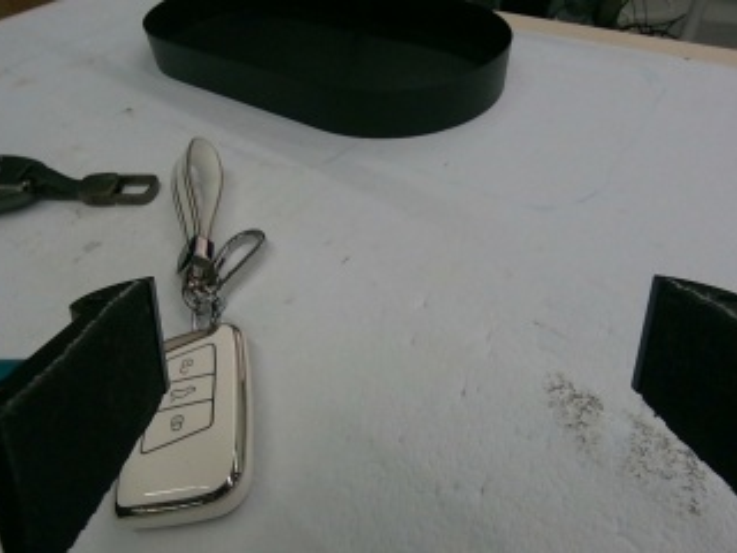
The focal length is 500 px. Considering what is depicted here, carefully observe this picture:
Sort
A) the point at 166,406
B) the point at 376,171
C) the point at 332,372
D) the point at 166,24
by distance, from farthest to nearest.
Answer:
the point at 166,24
the point at 376,171
the point at 332,372
the point at 166,406

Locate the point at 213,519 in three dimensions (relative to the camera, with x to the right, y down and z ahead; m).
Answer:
(-0.047, 0.073, 0.148)

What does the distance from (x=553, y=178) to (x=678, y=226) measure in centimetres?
5.9

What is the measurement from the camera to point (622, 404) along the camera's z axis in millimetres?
170

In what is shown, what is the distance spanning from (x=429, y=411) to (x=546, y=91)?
0.785 feet

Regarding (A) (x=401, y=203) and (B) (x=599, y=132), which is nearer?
(A) (x=401, y=203)

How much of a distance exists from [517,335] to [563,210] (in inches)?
3.16

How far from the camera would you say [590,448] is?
16.0 centimetres

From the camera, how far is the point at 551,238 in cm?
22.7

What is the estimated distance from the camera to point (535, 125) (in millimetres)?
293

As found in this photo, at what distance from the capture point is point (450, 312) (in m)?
0.20

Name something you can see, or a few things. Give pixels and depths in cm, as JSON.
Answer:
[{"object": "white key fob", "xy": [187, 420], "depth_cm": 15.6}]

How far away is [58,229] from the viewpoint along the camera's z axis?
24.9 cm

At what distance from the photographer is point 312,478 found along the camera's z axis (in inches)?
6.14

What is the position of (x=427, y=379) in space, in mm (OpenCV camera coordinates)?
(21, 37, 179)

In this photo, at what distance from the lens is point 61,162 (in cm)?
29.6

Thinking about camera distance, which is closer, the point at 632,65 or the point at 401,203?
the point at 401,203

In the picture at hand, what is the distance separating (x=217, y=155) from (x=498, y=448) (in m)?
0.22
